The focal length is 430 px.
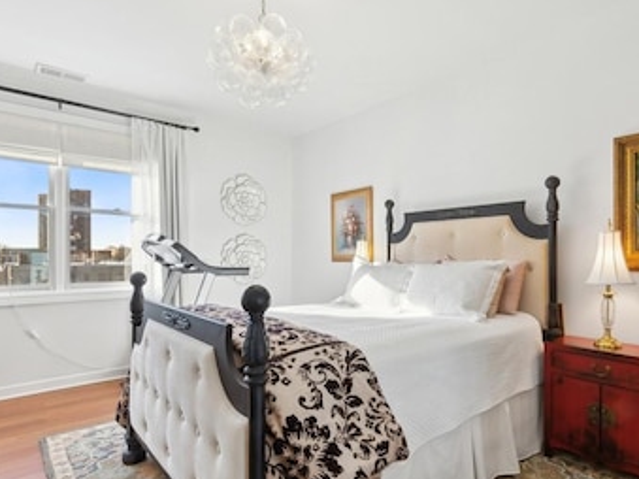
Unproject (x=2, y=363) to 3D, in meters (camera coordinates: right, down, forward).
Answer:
(-2.50, 1.01, 3.63)

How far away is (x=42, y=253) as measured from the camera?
395 centimetres

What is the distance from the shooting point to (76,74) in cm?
372

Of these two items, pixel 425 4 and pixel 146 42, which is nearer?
pixel 425 4

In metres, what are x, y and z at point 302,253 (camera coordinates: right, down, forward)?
(-0.16, 0.19, 5.08)

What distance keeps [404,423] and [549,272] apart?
1539 millimetres

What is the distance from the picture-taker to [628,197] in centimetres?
233

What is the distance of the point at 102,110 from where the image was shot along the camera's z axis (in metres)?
4.08

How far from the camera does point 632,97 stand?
2385mm

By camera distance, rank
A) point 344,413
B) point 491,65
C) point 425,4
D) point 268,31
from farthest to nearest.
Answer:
point 491,65 > point 425,4 > point 268,31 > point 344,413

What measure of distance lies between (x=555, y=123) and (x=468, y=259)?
1.06m

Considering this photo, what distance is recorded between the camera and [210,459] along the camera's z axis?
1.50 m

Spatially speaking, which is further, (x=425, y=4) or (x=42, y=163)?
(x=42, y=163)

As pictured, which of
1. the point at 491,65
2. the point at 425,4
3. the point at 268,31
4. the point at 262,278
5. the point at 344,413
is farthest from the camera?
the point at 262,278

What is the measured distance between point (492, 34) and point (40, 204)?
3857mm

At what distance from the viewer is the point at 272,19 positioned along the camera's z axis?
85.6 inches

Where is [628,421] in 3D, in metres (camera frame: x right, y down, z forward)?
(1.52, 0.90, 1.94)

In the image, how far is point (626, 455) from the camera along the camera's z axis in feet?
6.35

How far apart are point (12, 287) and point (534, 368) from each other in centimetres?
404

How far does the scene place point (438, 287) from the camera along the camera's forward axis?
105 inches

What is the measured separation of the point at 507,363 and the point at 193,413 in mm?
1566

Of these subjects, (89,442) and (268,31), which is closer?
(268,31)

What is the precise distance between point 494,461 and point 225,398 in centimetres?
149
